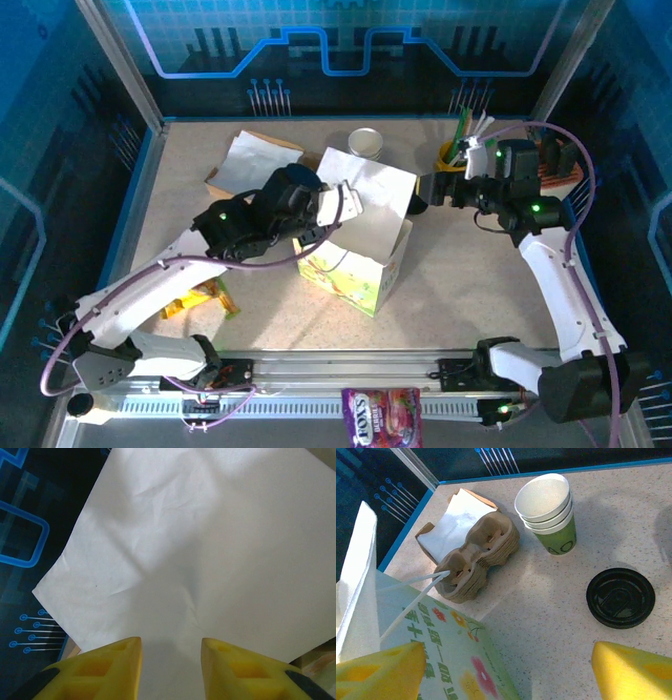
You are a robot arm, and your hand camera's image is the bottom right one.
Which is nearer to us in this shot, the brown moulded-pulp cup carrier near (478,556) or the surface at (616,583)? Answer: the surface at (616,583)
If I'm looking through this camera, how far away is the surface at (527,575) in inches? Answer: approx. 17.3 inches
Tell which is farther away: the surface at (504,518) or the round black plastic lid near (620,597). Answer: the surface at (504,518)
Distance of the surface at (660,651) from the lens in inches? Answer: approx. 11.1 inches
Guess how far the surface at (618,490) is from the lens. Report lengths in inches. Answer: approx. 16.9 inches
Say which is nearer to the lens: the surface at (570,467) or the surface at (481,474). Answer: the surface at (570,467)
